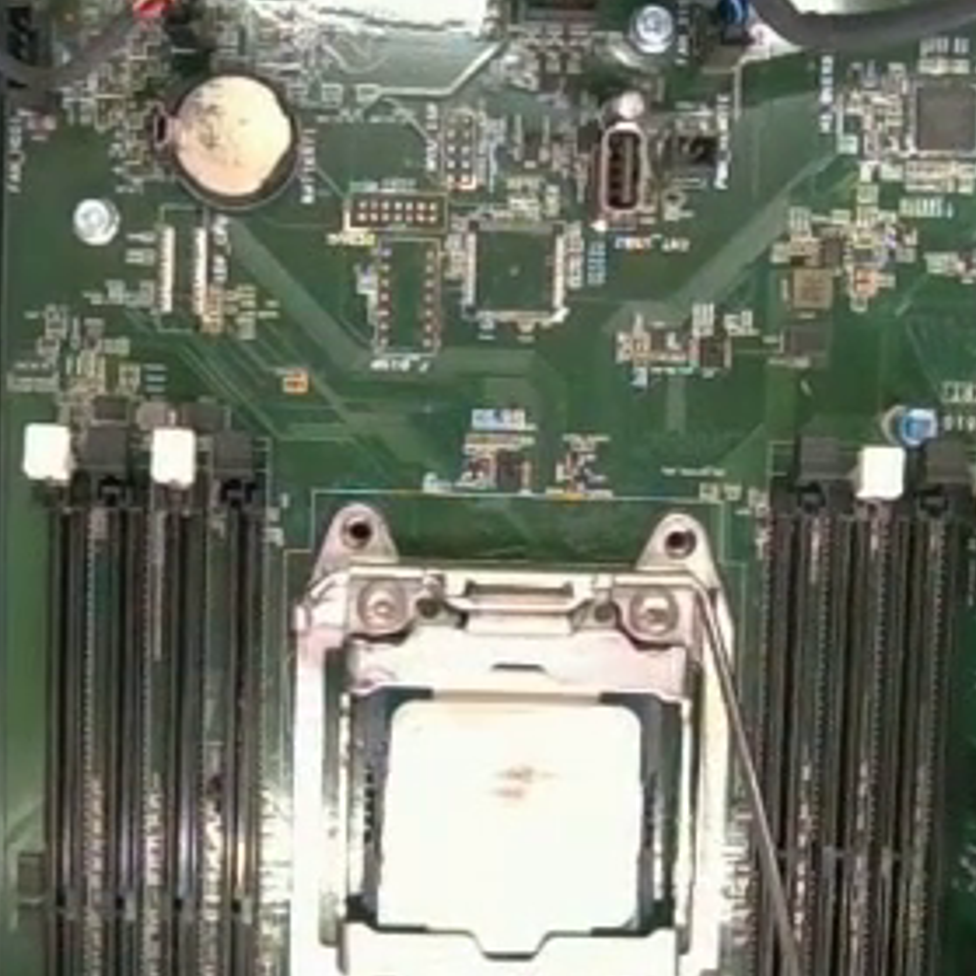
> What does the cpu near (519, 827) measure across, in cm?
I'd put it at 4.6 cm.
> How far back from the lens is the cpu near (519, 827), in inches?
Around 9.4 in.
